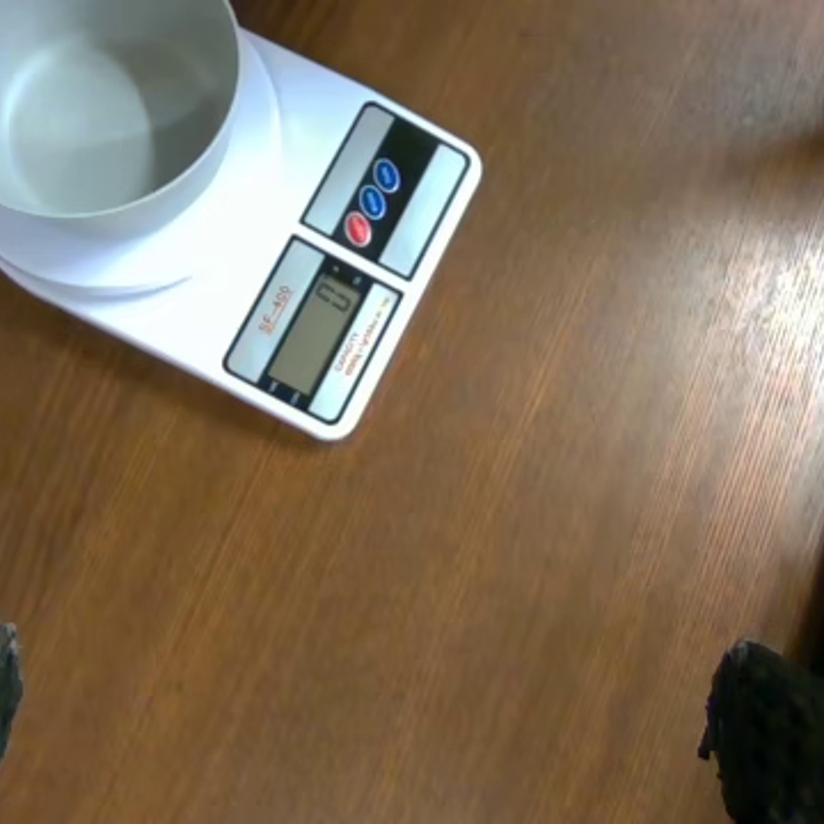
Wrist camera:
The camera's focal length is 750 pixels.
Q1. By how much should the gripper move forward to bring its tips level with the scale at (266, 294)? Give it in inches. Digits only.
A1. 9.5

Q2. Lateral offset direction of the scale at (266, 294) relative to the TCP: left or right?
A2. left

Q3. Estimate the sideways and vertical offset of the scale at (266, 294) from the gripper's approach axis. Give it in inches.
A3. left 1.9, down 0.9

